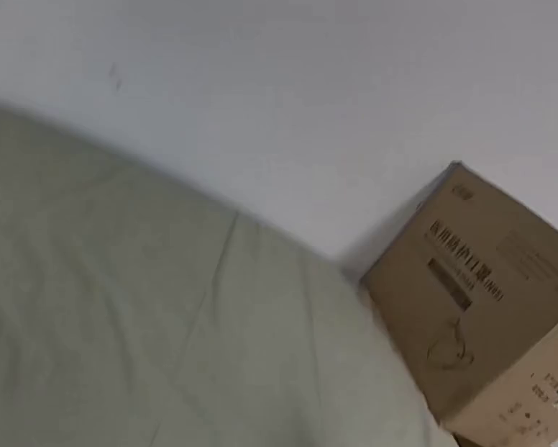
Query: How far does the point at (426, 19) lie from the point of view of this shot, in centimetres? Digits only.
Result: 102.1
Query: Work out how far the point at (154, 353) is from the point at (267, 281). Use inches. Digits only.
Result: 15.7
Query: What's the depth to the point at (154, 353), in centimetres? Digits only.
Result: 42.6
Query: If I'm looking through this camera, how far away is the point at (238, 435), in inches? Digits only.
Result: 15.6
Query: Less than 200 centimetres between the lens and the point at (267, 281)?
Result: Yes
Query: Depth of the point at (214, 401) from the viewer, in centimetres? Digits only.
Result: 42.1
